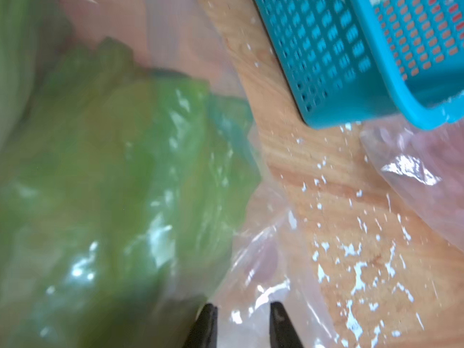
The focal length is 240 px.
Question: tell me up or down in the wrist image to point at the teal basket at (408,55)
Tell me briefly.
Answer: The gripper should go up.

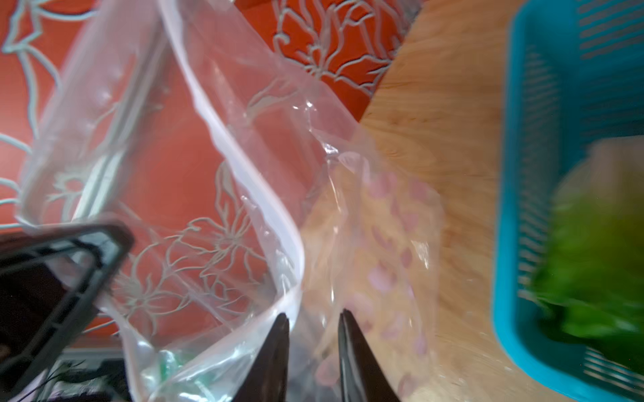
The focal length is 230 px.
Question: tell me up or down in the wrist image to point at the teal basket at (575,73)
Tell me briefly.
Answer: The gripper should go up.

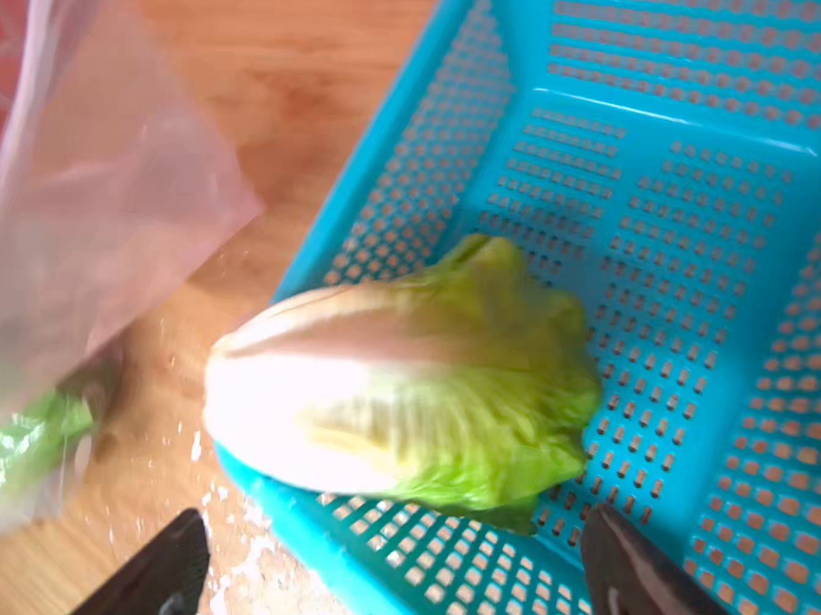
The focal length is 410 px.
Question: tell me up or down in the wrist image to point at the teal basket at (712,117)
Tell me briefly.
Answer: The gripper should go up.

